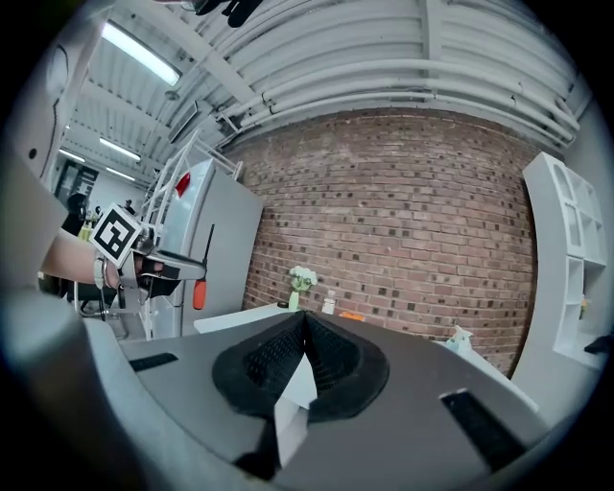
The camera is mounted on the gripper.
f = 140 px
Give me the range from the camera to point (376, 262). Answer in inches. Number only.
31.4
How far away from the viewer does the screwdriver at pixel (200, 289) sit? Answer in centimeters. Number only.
21.5
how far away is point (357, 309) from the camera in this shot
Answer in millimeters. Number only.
786
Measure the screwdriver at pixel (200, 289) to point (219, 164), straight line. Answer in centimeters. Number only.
155.8
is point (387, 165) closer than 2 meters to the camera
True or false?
true
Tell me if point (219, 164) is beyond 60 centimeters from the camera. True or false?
true
